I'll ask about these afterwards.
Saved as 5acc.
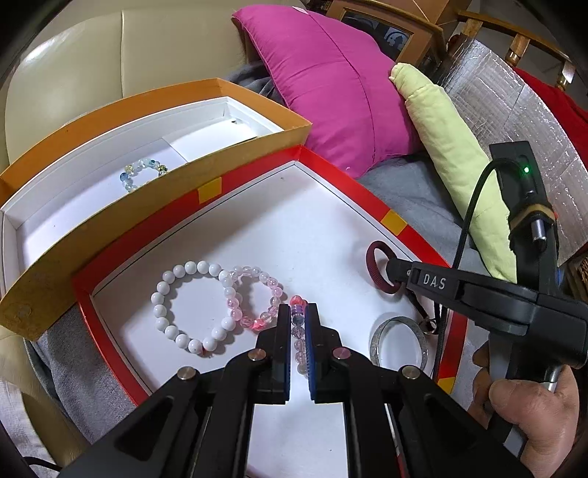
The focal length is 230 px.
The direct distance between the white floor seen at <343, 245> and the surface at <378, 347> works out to ten centimetres.
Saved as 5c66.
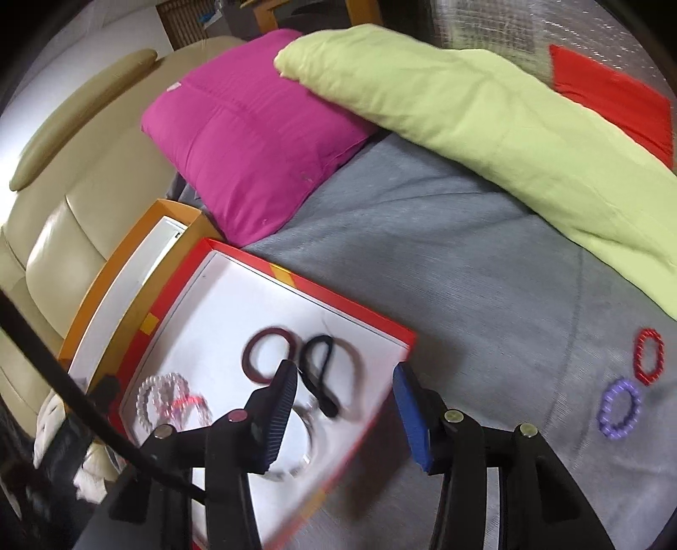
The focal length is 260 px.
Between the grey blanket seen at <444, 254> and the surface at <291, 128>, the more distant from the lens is the surface at <291, 128>.
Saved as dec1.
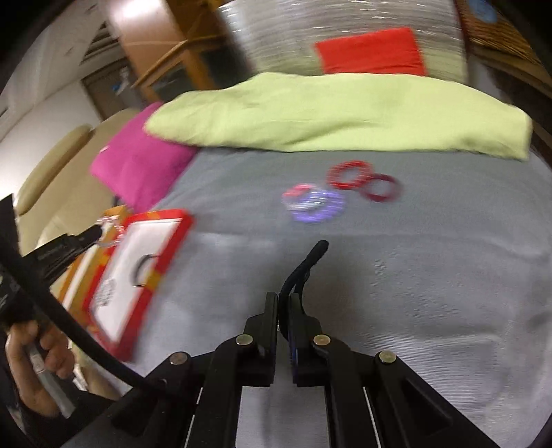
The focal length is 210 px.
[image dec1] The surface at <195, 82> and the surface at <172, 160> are fifty-two centimetres apart.
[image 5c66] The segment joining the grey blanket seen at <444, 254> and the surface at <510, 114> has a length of sixteen centimetres.
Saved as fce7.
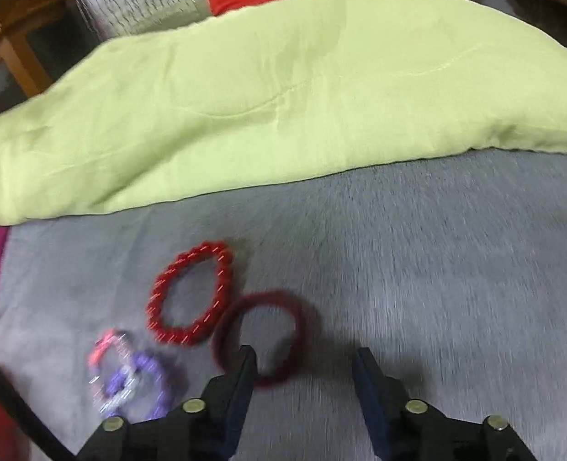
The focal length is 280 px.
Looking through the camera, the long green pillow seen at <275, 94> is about eighteen centimetres away.
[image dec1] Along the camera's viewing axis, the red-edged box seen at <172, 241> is twenty-nine centimetres out.
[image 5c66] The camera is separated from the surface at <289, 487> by fifteen centimetres.
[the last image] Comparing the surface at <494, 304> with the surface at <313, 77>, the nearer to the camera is the surface at <494, 304>.
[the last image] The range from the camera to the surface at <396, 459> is five centimetres.
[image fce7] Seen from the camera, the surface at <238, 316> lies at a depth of fourteen centimetres.
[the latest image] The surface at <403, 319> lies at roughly twelve centimetres from the camera.
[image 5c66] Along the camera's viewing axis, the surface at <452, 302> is twenty centimetres out.
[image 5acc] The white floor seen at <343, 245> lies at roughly twenty-one centimetres from the camera.
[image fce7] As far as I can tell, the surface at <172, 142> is nineteen centimetres from the camera.
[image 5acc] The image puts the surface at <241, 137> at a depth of twenty-five centimetres.
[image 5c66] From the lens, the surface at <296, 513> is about thirteen centimetres away.
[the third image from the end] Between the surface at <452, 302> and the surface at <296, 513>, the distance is twenty centimetres.
